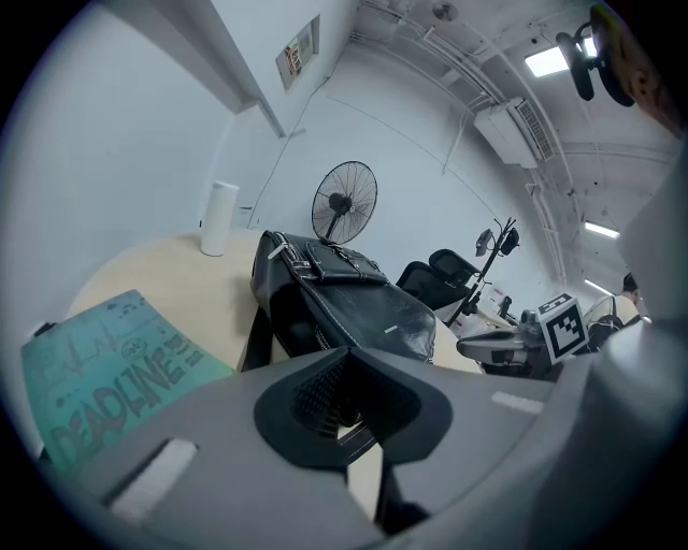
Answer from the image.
[INFO] viewer distance to point x=420, y=292: 100.1cm
[INFO] closer one (point x=483, y=299, point x=252, y=212): Point x=252, y=212
[INFO] point x=434, y=305 depth from viewpoint: 105.8cm
[INFO] dist point x=423, y=188 to point x=483, y=299: 234.2cm
[INFO] point x=204, y=297 camera distance: 21.7cm
